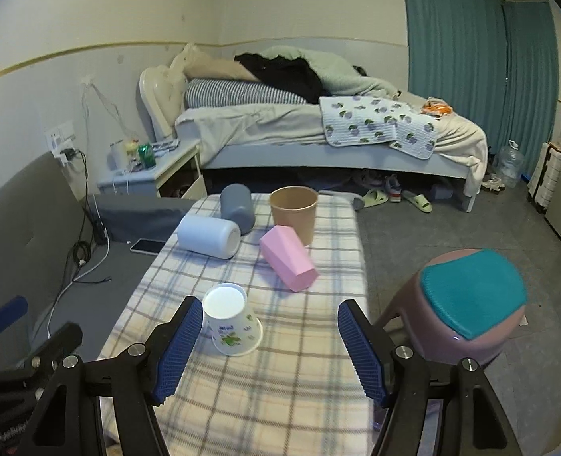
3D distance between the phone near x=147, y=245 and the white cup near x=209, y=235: 51.0cm
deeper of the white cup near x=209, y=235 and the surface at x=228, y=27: The surface at x=228, y=27
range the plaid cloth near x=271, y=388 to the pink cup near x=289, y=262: 17.8cm
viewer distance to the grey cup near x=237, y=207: 46.5cm
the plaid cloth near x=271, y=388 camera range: 24.9cm
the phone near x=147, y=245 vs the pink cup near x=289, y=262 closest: The pink cup
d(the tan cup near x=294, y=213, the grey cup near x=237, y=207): 12.1cm
